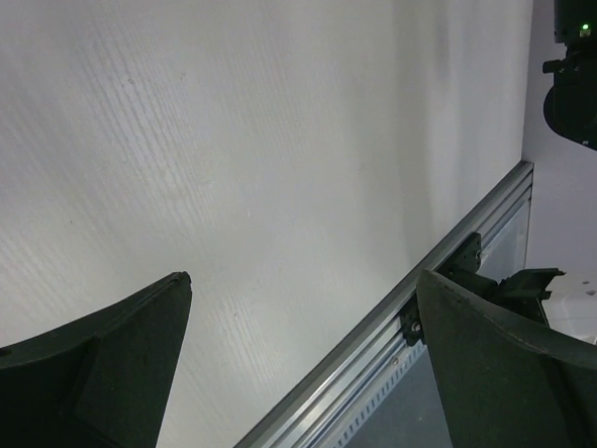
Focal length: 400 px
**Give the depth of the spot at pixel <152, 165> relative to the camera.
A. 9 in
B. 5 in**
A. 9 in

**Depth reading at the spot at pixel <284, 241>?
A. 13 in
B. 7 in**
A. 13 in

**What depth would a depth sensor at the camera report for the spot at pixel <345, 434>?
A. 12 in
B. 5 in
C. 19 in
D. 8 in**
C. 19 in

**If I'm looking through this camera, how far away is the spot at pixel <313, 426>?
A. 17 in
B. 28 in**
A. 17 in

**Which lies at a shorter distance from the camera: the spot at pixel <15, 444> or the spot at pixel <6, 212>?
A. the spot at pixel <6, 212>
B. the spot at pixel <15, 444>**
B. the spot at pixel <15, 444>

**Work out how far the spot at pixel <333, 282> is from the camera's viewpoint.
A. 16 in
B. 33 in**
A. 16 in

